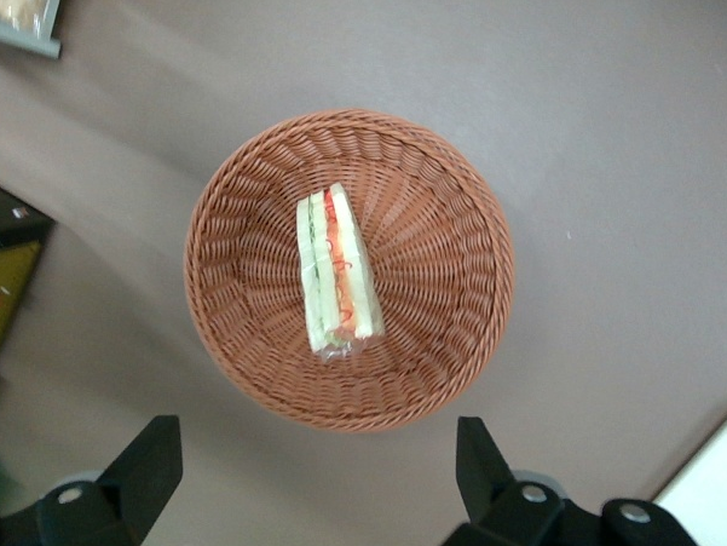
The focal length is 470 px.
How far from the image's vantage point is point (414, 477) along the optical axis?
51.8cm

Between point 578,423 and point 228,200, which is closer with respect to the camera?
point 228,200

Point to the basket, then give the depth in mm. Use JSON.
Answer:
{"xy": [453, 339], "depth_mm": 451}

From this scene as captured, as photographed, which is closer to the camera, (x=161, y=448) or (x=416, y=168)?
(x=161, y=448)

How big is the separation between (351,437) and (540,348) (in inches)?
8.69

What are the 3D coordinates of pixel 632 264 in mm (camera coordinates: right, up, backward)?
(255, 8, -447)

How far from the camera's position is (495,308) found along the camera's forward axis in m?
0.407

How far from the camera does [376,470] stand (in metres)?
0.519

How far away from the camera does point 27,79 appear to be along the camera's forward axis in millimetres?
446

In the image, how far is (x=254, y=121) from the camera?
0.441 m

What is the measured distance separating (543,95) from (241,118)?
277 millimetres

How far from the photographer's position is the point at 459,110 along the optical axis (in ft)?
1.396

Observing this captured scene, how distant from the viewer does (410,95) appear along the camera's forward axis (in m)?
0.425

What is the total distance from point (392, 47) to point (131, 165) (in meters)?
0.275

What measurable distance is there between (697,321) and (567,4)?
0.318 meters

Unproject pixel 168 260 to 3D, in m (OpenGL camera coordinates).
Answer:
(-0.201, 0.012, -0.479)

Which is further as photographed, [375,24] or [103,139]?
[103,139]

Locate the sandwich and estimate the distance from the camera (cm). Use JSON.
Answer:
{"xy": [336, 273], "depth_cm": 37.1}

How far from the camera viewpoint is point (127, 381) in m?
0.516
